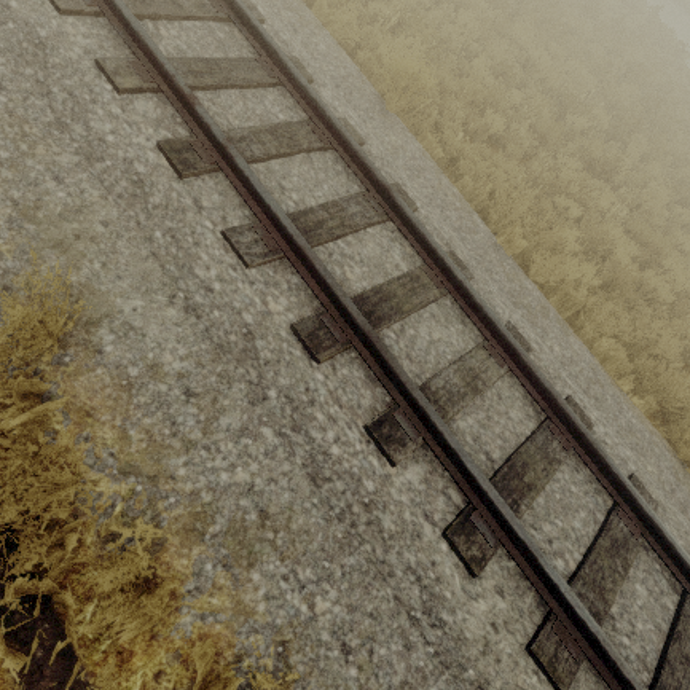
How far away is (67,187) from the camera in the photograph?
3.92 metres

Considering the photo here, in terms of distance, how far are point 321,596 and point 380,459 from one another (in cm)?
109

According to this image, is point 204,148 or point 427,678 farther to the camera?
point 204,148

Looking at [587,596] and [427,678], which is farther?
[587,596]

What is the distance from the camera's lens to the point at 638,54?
16.5m

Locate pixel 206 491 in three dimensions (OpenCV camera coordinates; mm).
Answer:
(-924, 976, 3249)

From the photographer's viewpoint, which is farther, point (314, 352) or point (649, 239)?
point (649, 239)

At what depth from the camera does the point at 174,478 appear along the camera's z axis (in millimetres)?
3217

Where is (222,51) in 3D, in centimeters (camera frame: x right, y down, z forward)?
(-134, -312, 564)

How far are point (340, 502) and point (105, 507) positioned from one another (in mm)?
1595

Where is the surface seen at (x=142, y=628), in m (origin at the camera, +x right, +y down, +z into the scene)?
(-1.16, 1.63, 2.73)

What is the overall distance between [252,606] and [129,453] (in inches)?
49.5

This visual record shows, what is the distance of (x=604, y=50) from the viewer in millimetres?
16438

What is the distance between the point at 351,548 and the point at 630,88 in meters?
15.1

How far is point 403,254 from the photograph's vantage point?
540 centimetres

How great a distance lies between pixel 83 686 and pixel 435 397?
3274 millimetres

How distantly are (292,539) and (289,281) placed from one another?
2.13 meters

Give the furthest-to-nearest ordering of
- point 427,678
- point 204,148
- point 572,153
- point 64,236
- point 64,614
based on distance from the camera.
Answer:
point 572,153
point 204,148
point 64,236
point 427,678
point 64,614

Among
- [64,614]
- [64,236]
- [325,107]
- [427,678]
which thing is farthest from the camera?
[325,107]

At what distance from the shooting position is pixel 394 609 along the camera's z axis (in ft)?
11.4

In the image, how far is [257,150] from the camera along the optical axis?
16.3 ft

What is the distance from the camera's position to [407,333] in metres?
4.79

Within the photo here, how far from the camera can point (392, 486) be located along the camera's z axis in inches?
150
